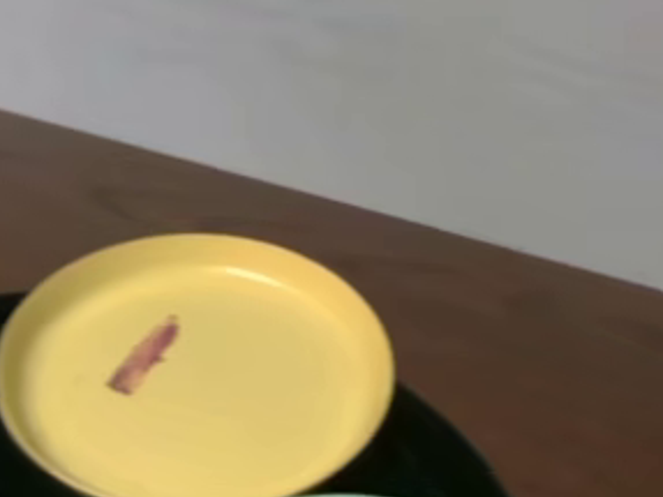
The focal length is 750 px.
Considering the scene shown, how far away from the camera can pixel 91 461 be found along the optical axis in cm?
30.9

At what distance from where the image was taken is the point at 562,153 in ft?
1.82

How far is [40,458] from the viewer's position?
0.970ft

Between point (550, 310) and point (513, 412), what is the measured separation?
0.12 m

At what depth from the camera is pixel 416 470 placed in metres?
0.34

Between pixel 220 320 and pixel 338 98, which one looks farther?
pixel 338 98

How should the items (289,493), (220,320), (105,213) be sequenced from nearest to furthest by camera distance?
1. (289,493)
2. (220,320)
3. (105,213)

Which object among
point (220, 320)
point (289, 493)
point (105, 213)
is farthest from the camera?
point (105, 213)

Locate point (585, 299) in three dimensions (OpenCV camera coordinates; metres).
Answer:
(0.176, 0.035, 0.512)

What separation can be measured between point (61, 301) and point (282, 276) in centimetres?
11.6

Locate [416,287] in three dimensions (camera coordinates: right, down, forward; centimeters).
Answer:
(5.6, 2.6, 48.8)

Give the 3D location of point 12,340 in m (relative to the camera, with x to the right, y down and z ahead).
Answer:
(-0.143, 0.042, 0.339)

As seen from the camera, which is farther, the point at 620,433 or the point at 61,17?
the point at 61,17

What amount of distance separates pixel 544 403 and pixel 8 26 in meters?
0.53

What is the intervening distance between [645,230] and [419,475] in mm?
323

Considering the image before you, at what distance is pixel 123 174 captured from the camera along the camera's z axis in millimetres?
565

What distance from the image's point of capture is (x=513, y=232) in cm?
59.4

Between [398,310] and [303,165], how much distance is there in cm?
20.3

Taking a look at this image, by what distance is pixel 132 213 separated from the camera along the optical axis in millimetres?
514

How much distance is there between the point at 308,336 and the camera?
15.28 inches

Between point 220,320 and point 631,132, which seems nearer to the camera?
point 220,320

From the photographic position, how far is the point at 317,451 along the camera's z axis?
0.33 m

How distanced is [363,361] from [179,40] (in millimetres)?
350
